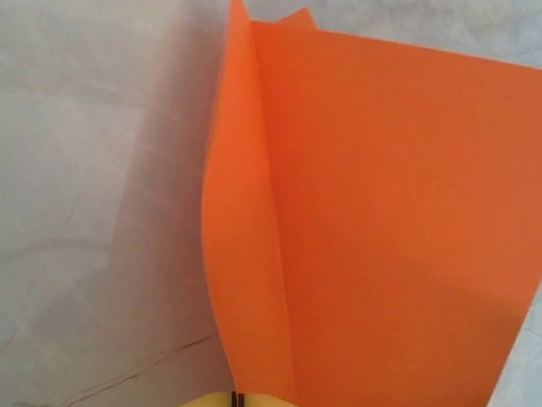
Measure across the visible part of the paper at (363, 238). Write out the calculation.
True size: about 8.1 cm
Opposite edges: (203, 197), (537, 283)
Apparent size = sqrt((537 - 203)^2 + (283 - 197)^2) = 345 px
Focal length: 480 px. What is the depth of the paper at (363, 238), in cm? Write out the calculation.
Distance from the camera = focal length * true size / apparent size = 480 * 8.1 / 345 = 11.3 cm
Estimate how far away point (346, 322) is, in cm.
12.2
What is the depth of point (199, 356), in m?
0.11
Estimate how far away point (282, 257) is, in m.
0.12
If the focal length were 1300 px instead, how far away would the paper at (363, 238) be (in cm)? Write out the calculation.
Distance from the camera = focal length * true size / apparent size = 1300 * 8.1 / 345 = 30.5 cm
